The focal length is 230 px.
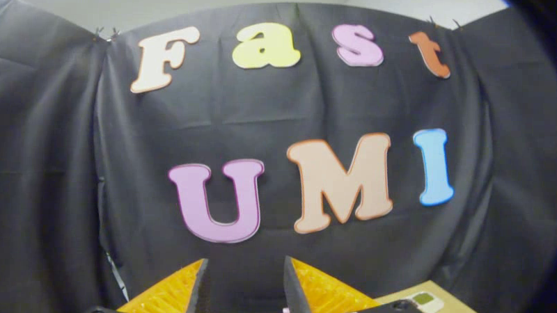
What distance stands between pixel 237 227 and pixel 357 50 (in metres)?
0.887

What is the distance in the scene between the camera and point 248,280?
69.8 cm

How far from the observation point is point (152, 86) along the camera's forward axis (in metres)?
0.777

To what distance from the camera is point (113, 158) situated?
74.6 centimetres

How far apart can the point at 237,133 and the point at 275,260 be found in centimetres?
51.1

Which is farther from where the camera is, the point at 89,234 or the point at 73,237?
the point at 89,234

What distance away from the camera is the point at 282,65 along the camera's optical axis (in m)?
0.766

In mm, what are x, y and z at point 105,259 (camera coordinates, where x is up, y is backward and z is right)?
(-462, -617, -673)

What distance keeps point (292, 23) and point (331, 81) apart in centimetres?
34.0

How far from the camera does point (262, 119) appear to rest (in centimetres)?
74.5

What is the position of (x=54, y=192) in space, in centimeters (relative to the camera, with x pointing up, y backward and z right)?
(-12.1, -48.1, -74.8)

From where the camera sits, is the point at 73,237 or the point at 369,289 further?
the point at 369,289

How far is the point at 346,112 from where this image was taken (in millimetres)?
749

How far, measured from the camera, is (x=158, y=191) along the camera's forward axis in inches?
29.12

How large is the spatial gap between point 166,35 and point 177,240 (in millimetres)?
1014

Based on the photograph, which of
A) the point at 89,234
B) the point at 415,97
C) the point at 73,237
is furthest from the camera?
the point at 415,97

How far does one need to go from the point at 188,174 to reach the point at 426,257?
3.195ft

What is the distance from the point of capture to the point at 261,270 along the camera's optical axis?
27.51 inches

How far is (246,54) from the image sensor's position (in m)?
0.775

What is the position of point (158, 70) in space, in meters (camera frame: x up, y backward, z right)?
(0.420, -0.785, -0.476)

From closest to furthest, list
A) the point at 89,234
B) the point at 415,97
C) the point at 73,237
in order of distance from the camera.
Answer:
the point at 73,237
the point at 89,234
the point at 415,97

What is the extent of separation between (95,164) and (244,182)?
2.080 ft
